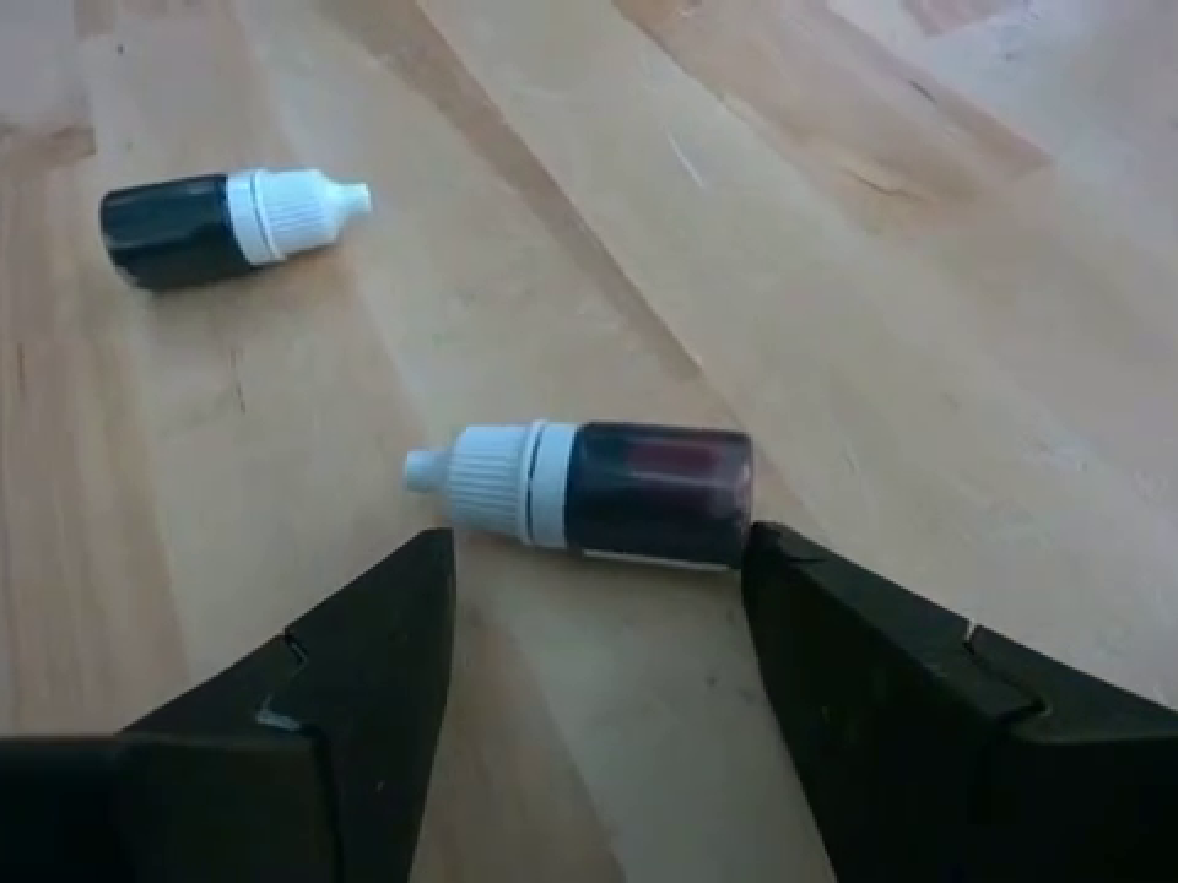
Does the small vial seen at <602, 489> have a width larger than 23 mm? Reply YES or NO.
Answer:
NO.
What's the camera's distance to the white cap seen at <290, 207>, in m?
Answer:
Maybe 0.097 m.
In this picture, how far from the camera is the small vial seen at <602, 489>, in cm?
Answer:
Roughly 7.4 cm.
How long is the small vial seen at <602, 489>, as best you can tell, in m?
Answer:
Around 0.035 m, longest side.
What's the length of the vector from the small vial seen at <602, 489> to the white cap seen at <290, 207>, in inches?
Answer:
Best guess: 2.1 in.
